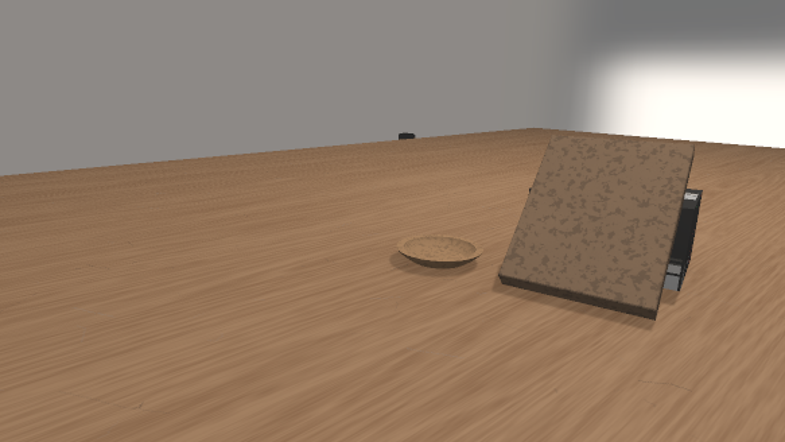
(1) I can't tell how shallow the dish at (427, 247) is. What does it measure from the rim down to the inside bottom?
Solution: approx. 6 mm
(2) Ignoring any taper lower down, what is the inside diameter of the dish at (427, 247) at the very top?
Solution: approx. 43 mm
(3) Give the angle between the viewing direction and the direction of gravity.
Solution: approx. 75 degrees
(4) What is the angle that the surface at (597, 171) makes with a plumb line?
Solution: approx. 47 degrees
